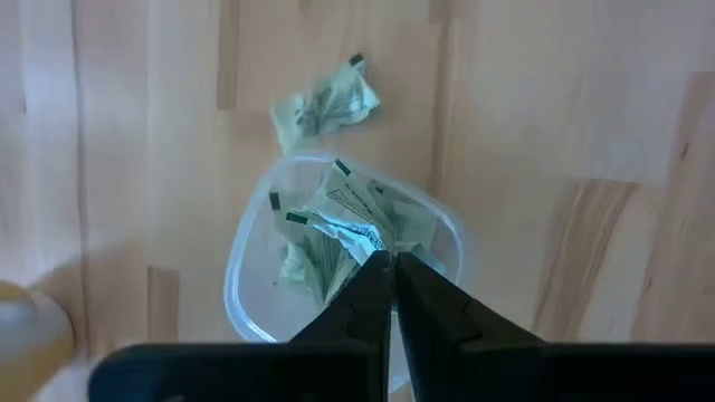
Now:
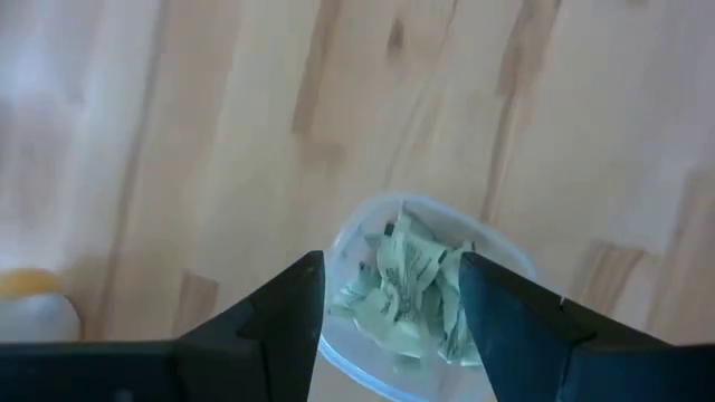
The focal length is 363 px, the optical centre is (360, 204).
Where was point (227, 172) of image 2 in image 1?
[165, 161]
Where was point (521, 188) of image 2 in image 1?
[473, 128]
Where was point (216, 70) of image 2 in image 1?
[134, 56]
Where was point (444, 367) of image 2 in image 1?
hidden
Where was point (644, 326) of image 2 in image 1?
[644, 272]
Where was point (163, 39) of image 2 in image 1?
[80, 33]
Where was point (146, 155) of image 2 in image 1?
[91, 156]
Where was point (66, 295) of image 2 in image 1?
[55, 300]
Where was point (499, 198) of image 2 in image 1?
[450, 144]
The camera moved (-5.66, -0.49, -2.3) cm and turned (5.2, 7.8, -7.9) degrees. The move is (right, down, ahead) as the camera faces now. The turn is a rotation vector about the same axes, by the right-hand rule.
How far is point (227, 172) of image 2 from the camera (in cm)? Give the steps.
In image 1: (165, 161)
Lens distortion: small
With the camera's turn undone = (165, 161) rotated by (-5.2, -7.8, 7.9) degrees = (105, 160)
Disparity in x = 105 - 227 = -122 px
Pixels from centre = 105 - 360 = -255 px
Depth = (focal length · move right - pixels from centre · move ahead) / disparity = (363 · (-5.66) - (-255) · (-2.3)) / (-122) = (-2054.58 - 586.5) / (-122) = -2641.08 / (-122) = 21.6 cm
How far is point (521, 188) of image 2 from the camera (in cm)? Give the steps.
In image 1: (473, 128)
Lens distortion: small
With the camera's turn undone = (473, 128) rotated by (-5.2, -7.8, 7.9) degrees = (426, 176)
Disparity in x = 426 - 521 = -95 px
Pixels from centre = 426 - 360 = 66 px
Depth = (focal length · move right - pixels from centre · move ahead) / disparity = (363 · (-5.66) - 66 · (-2.3)) / (-95) = (-2054.58 - (-151.8)) / (-95) = -1902.78 / (-95) = 20.0 cm
